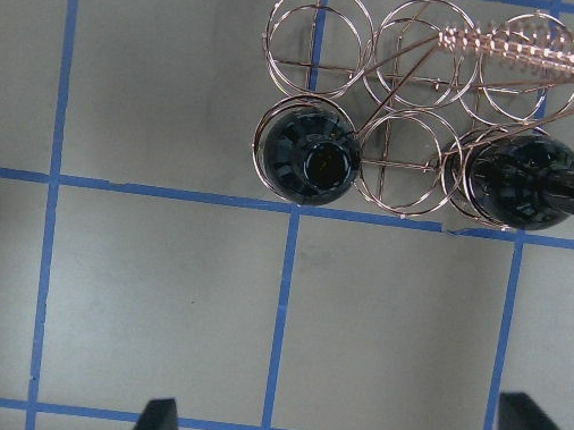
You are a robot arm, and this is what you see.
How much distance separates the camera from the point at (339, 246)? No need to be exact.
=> About 54cm.
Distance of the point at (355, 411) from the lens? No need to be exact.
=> About 56cm.
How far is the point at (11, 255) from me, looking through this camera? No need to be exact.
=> About 53cm.
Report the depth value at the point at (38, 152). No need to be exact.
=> About 53cm.
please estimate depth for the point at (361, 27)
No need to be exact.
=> About 52cm.
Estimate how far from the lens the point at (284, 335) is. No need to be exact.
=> About 55cm.
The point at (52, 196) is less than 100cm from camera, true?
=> Yes.
